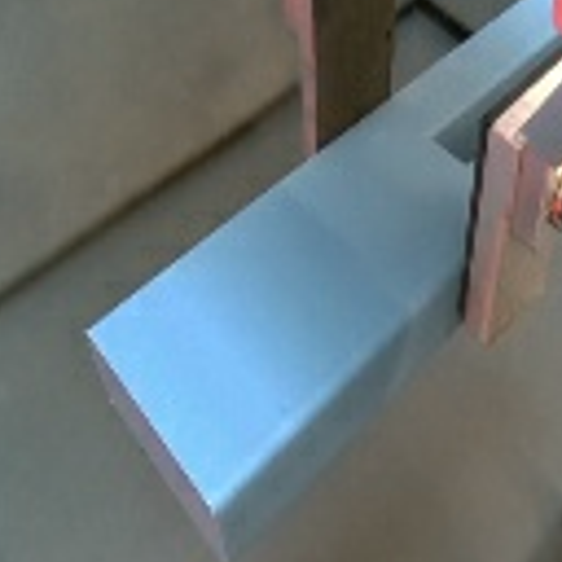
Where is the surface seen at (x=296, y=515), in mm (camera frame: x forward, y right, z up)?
(247, 6, -64)

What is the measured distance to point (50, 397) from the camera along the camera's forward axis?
0.280 meters

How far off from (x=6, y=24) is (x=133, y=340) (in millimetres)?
215

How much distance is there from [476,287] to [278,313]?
36 millimetres

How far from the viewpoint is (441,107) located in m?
0.154

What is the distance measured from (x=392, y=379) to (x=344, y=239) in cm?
2.2

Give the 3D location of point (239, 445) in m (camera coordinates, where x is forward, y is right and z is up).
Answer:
(0.108, -0.006, -0.019)

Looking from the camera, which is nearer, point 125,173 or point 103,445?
point 103,445

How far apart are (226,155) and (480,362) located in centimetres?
14.6

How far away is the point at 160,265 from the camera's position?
0.311 m

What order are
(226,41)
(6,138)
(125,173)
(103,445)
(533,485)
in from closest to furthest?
1. (533,485)
2. (103,445)
3. (6,138)
4. (125,173)
5. (226,41)

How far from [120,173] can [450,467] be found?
0.570 feet

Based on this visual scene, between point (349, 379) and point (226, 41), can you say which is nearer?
point (349, 379)

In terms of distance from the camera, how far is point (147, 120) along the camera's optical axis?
325 mm

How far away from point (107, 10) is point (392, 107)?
200mm

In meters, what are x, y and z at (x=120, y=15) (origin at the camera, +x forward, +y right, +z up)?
(0.320, -0.069, 0.087)

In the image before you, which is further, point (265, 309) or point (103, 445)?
point (103, 445)

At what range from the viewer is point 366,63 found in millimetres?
147

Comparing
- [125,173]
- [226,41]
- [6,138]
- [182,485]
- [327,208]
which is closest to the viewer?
[182,485]

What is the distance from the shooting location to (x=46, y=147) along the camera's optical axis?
30.6cm

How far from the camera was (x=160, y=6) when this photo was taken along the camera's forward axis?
32.8 centimetres

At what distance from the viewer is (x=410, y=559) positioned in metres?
0.236

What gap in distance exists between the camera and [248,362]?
0.117m
